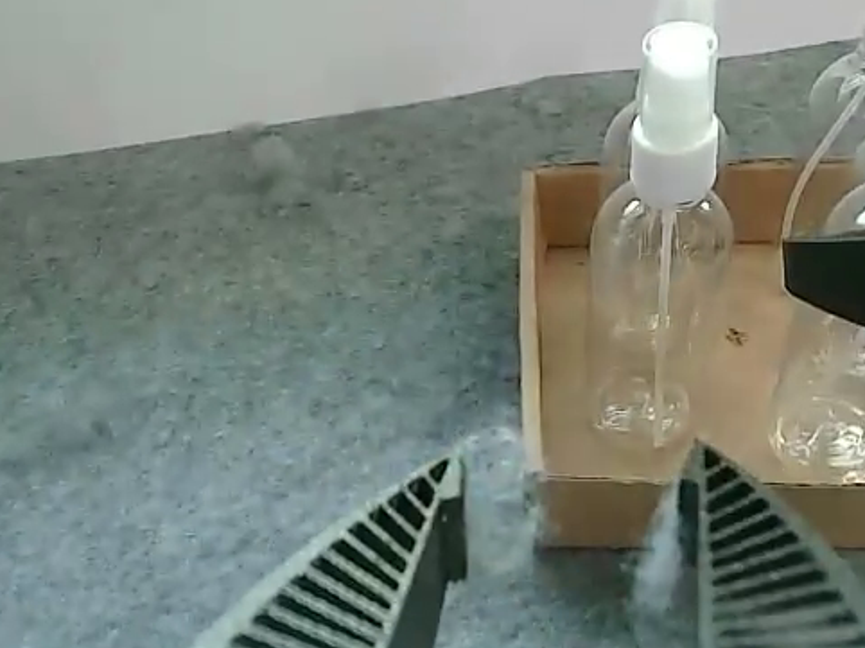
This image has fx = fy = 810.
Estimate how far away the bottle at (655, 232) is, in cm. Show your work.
Real size: about 3.9 cm
Edges: (596, 219), (729, 250)
Apparent size = sqrt((729 - 596)^2 + (250 - 219)^2) = 137 px
Depth = focal length * real size / apparent size = 810 * 3.9 / 137 = 23.1 cm
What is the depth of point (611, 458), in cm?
28.4
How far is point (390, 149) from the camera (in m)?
0.419
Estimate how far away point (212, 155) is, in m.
0.421
